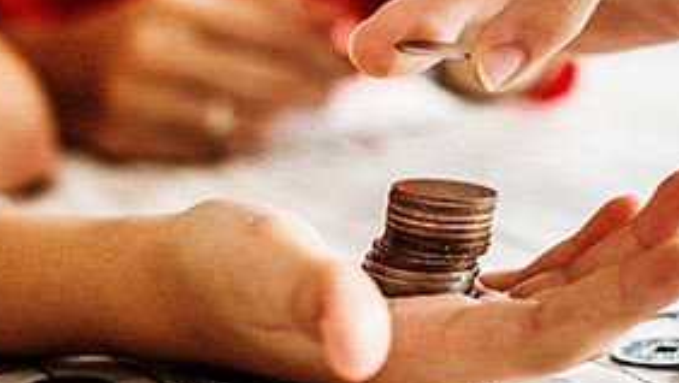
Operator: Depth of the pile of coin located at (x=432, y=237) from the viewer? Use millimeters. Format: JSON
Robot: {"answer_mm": 369}
